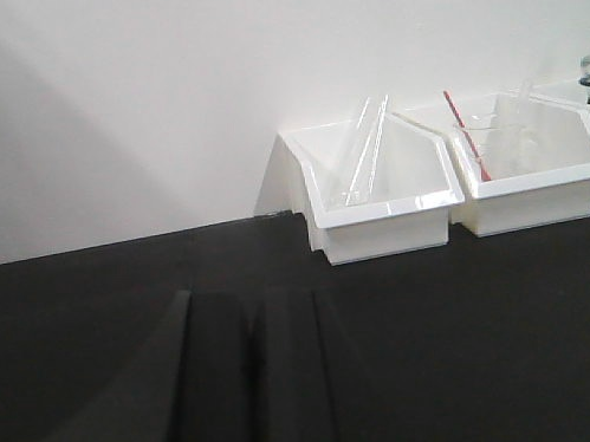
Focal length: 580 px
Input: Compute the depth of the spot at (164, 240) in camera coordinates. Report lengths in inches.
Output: The depth is 30.1in.
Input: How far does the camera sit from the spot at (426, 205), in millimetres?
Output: Roughly 594mm from the viewpoint.
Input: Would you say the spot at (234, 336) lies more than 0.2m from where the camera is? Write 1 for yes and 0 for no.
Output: 0
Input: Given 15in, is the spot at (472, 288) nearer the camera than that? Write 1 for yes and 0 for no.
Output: 0
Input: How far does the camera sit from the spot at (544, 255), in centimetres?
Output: I'd say 58.3cm.
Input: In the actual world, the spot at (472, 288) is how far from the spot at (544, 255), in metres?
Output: My estimate is 0.093m.
